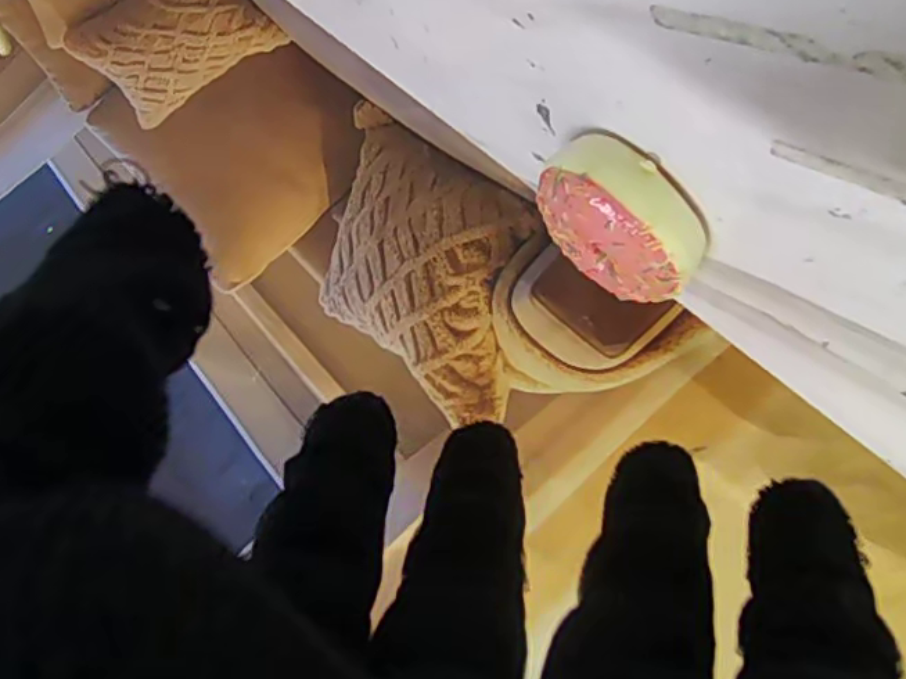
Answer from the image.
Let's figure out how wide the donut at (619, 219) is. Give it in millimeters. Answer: Approx. 76 mm
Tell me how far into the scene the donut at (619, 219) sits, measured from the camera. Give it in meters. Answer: Approx. 0.306 m
